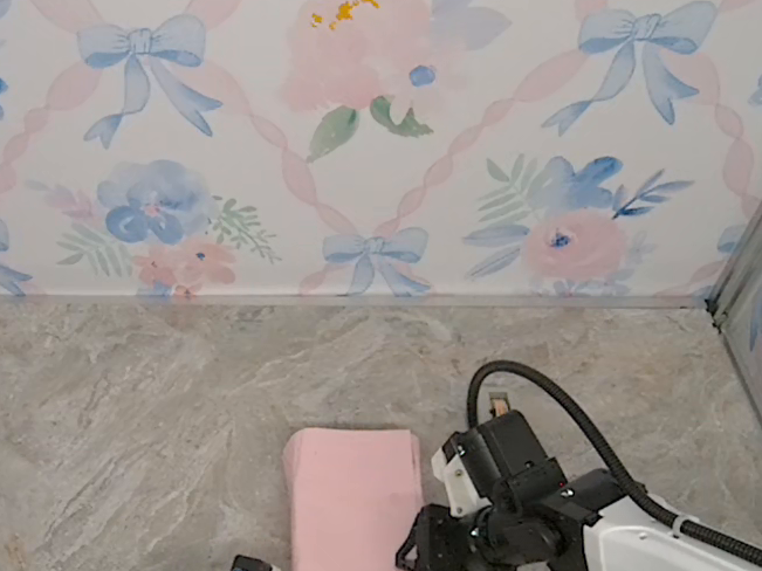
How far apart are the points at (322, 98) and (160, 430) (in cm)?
45.2
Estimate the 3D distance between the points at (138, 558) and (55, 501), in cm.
13.0
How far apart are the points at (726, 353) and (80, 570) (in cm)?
95.0
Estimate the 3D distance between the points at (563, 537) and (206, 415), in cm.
55.7
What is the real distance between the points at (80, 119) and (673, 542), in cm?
81.4
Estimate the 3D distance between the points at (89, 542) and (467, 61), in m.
0.71
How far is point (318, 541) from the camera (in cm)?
92.7
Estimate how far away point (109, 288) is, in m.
1.26
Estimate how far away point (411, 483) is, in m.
0.96
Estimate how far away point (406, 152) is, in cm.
110.4
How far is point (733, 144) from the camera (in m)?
1.09
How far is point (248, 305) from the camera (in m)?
1.24
